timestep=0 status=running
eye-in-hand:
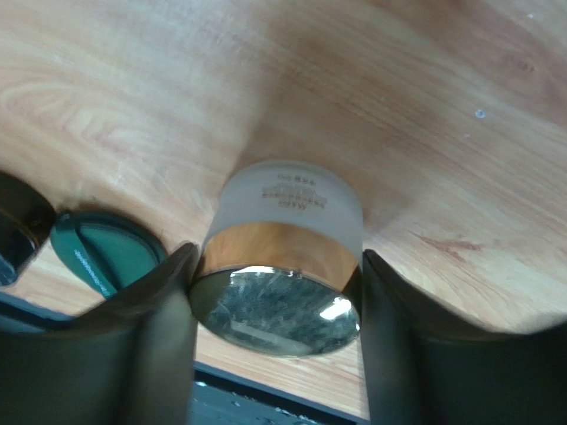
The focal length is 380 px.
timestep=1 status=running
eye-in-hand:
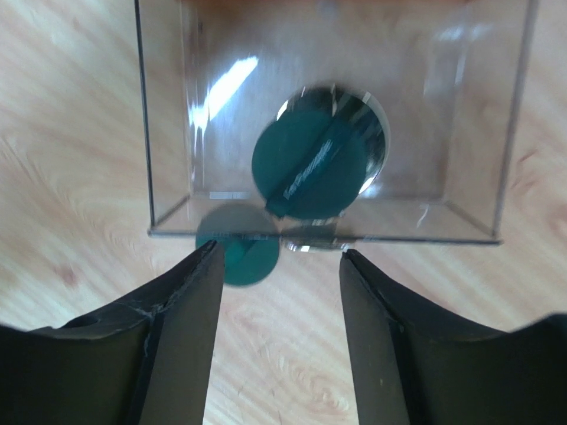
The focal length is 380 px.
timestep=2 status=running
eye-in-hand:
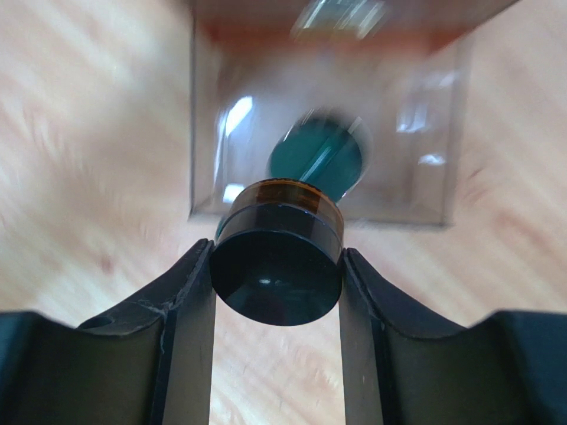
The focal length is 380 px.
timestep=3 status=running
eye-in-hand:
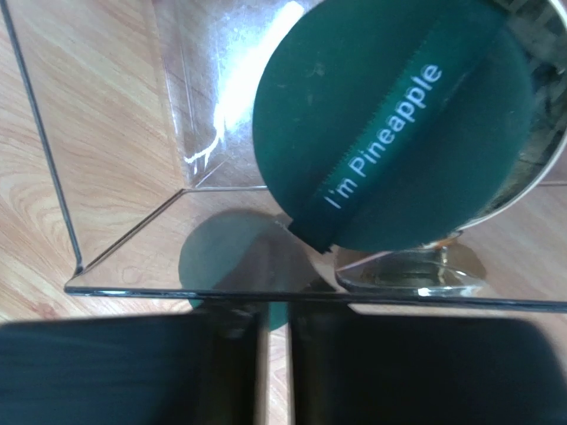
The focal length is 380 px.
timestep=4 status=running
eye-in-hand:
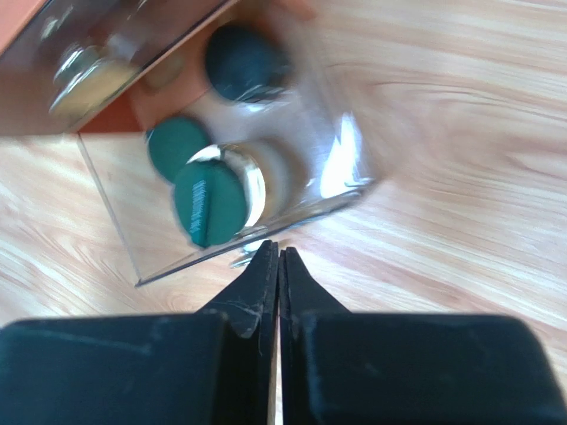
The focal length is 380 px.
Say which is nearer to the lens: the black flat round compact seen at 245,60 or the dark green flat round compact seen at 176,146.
the black flat round compact
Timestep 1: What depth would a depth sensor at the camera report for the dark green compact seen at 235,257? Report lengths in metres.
0.237 m
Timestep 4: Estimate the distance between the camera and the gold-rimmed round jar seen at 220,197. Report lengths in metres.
0.216 m
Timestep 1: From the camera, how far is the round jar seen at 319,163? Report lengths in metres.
0.164 m
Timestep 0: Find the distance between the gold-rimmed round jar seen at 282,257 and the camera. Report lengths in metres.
0.107 m
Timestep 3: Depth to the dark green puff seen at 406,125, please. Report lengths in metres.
0.069 m
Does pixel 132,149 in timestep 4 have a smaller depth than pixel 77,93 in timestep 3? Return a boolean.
false
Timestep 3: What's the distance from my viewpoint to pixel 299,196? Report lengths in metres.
0.083 m
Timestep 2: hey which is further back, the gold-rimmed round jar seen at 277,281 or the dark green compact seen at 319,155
the dark green compact
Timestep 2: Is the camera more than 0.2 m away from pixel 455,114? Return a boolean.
true
